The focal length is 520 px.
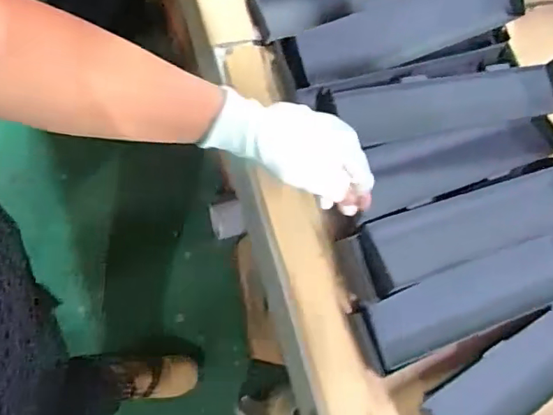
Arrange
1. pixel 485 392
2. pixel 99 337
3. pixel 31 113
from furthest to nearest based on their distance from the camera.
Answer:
1. pixel 99 337
2. pixel 485 392
3. pixel 31 113

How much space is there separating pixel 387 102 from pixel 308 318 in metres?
0.270

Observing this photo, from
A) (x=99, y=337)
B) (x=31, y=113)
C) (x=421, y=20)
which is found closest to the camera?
(x=31, y=113)

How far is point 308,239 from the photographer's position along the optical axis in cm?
60.0

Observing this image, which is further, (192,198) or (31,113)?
(192,198)

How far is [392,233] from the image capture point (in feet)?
1.851

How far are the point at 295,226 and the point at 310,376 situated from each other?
0.553 ft

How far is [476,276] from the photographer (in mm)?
604

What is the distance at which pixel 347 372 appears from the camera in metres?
0.574

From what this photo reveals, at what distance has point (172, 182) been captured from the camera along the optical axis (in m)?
1.293

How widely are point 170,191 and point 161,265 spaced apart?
18.3cm

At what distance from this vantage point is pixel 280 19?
0.654 meters

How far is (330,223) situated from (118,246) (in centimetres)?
82.1

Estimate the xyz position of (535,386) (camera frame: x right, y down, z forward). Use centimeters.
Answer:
(30.5, 21.1, 60.1)

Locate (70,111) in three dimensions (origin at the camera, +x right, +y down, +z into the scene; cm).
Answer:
(-14.0, -6.5, 35.6)

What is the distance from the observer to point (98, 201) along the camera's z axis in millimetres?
1275

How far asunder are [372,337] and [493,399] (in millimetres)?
161

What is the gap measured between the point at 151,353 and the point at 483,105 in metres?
0.932

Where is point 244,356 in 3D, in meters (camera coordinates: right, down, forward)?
(-0.076, 0.351, 1.225)

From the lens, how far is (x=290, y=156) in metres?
0.417

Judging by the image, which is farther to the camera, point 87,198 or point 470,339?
point 87,198

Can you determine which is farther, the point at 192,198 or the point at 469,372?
the point at 192,198

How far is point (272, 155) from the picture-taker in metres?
0.411
